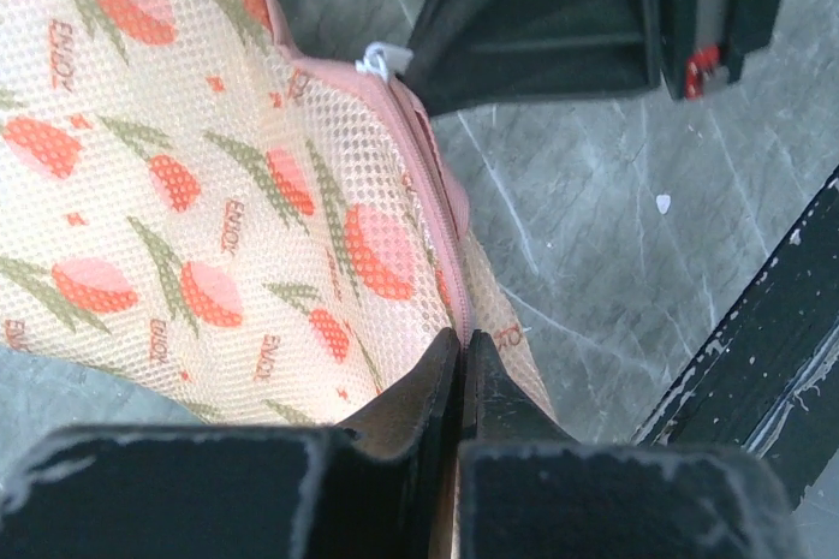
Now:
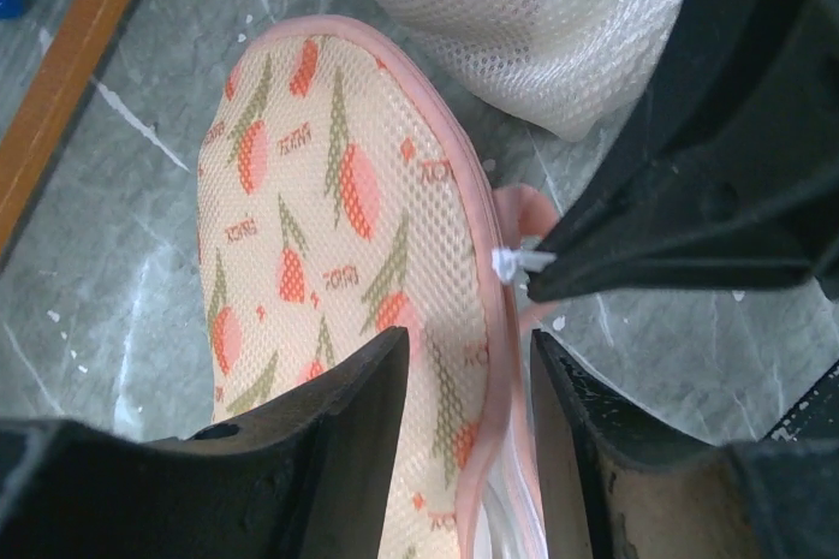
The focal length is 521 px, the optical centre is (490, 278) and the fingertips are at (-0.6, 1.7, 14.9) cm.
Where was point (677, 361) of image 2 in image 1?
[606, 282]
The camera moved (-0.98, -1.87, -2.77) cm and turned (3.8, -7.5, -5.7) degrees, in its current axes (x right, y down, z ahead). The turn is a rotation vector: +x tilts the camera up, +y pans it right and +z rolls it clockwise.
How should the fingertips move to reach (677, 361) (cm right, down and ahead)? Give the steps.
Match in image 1: (606, 282)
Lens distortion: small
Corrected for the turn = (606, 282) rotated by (-3.8, 7.5, 5.7) degrees = (678, 333)
Shift in y = 333 - 361 = -28 px
Pixels from centre = 333 - 278 = 55 px
Depth = (focal length * move down - pixels from centre * move ahead) / shift = (521 * (-1.87) - 55 * (-2.77)) / (-28) = (-974.27 - (-152.35)) / (-28) = -821.92 / (-28) = 29.4 cm
Right of the camera = (x - centre x) * depth / focal length = (677 - 490) * 29.4 / 521 = 10.6 cm
Down from the camera = (y - centre y) * depth / focal length = (361 - 278) * 29.4 / 521 = 4.7 cm
Offset = (right, down, depth) - fingertips = (10.6, 4.7, 29.4) - (-0.6, 1.7, 14.9) = (11.2, 3.0, 14.5) cm
Between the fingers? no
